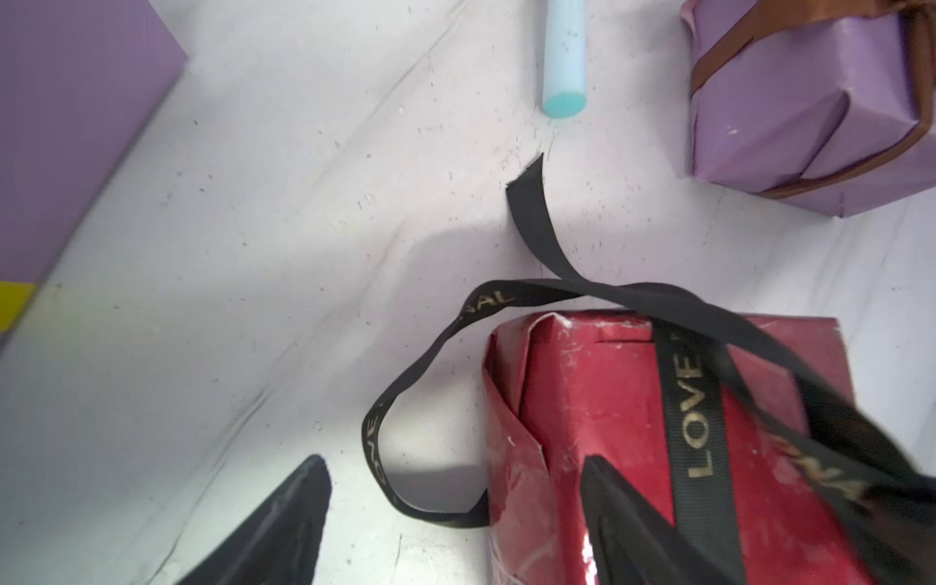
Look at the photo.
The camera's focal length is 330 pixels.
The forward offset of the pale blue cylindrical handle from the gripper's fingertips along the approach axis is 164 mm.
Compared with the fingertips, the small lilac box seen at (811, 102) sits off to the side by 176 mm right.
In the gripper's forward direction, the gap from the tips to the small lilac box measures 124 mm.
The alignment correction needed for the pale blue cylindrical handle in the tool frame is 61 mm right and 113 mm up.
